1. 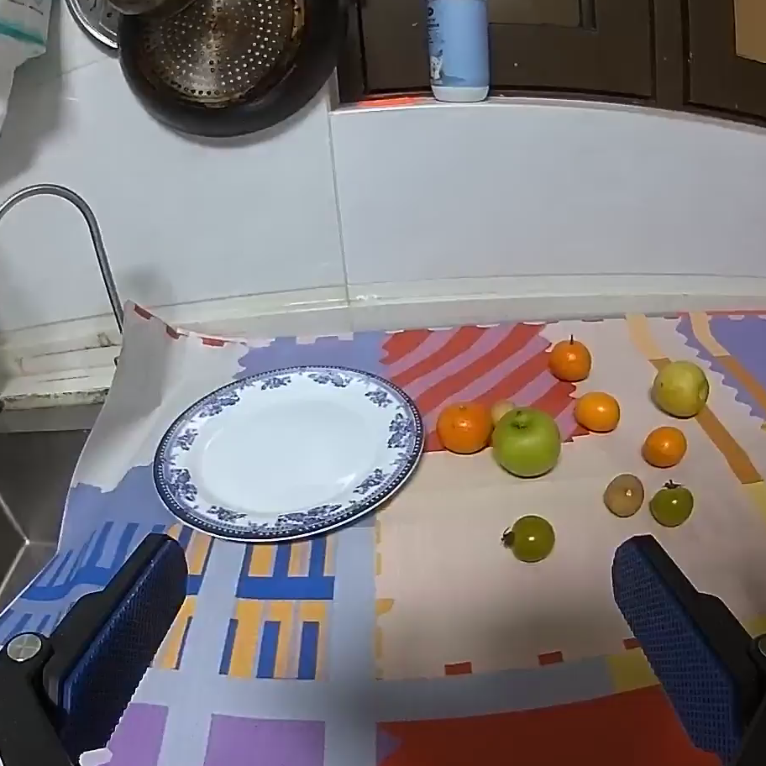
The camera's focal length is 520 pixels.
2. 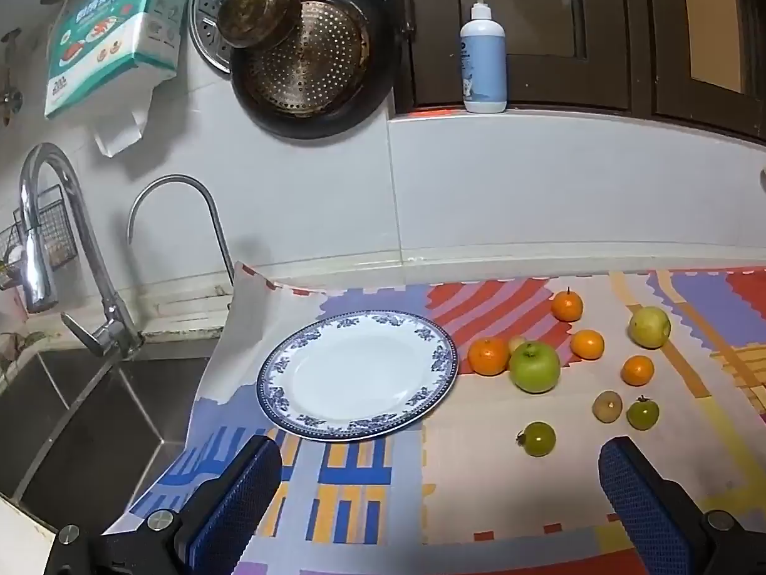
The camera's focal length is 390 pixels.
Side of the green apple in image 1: right.
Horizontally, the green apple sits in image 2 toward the right.
